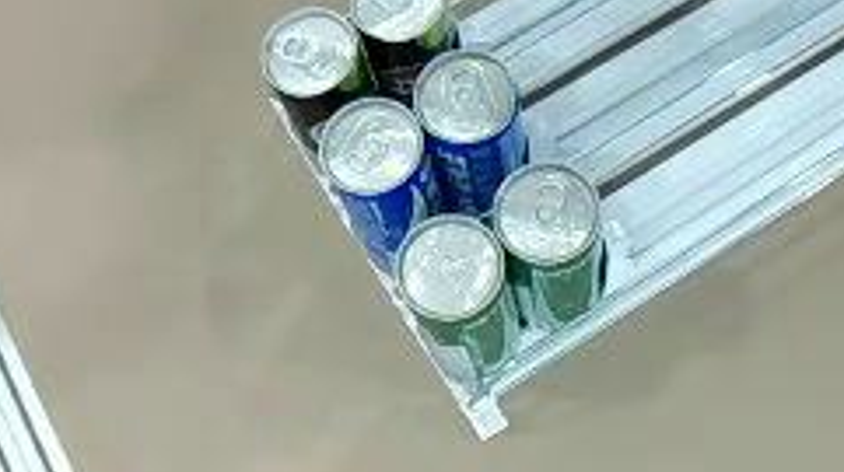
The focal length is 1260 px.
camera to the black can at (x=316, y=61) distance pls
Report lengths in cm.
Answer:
64.4
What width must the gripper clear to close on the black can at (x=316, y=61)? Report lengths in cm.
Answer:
5.3
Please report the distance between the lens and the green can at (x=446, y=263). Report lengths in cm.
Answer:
58.9
